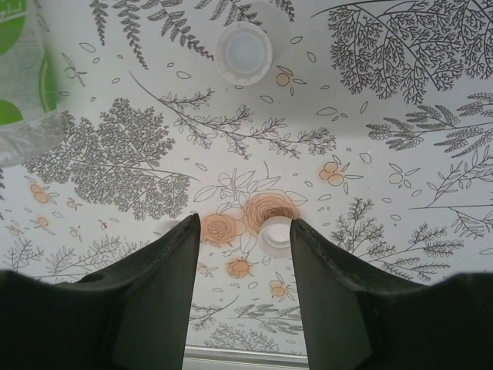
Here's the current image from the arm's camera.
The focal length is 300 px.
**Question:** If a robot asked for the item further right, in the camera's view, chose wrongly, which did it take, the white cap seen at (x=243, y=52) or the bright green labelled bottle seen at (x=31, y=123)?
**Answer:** the bright green labelled bottle

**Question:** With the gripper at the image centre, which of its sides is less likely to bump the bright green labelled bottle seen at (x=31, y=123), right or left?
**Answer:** right

